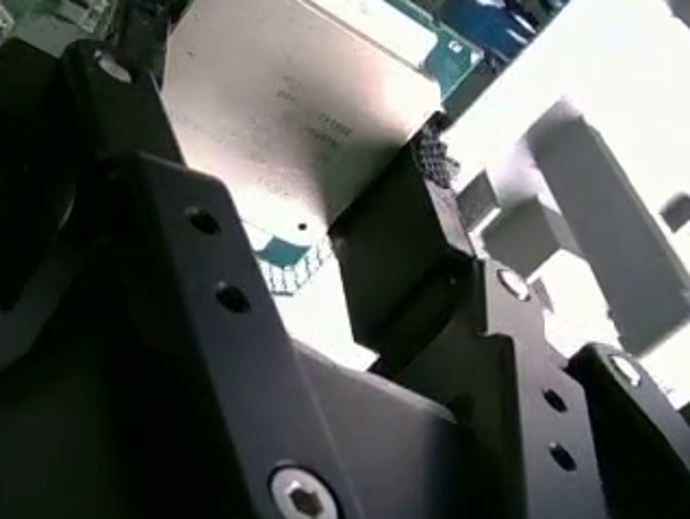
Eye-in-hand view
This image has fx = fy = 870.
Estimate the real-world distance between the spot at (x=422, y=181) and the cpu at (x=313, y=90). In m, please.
0.025 meters
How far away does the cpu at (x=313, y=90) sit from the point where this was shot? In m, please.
0.150 meters
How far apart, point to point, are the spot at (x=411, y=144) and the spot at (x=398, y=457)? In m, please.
0.080 meters
